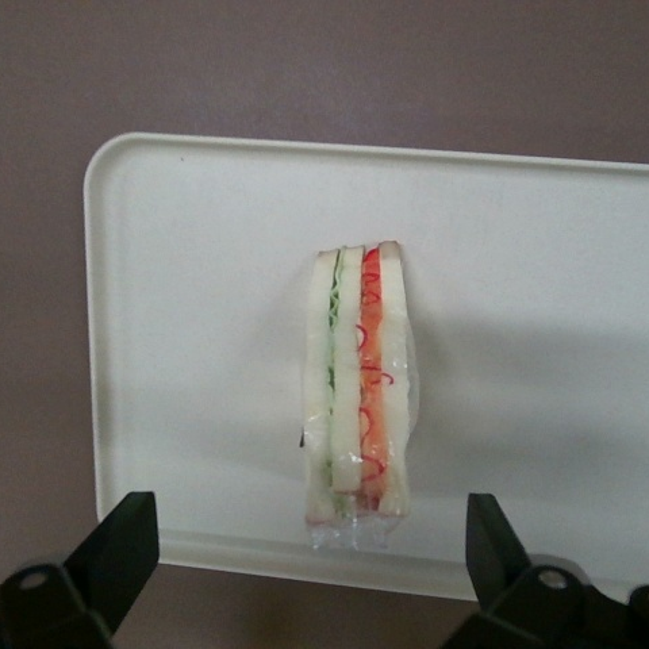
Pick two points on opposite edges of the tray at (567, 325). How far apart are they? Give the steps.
Real span ~ 27.1 cm
Opposite edges: (411, 592), (438, 152)
Span in pixels = sqrt((438 - 411)**2 + (592 - 152)**2) = 441 px
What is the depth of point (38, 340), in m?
0.33
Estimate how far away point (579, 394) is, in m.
0.30
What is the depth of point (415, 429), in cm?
31.6
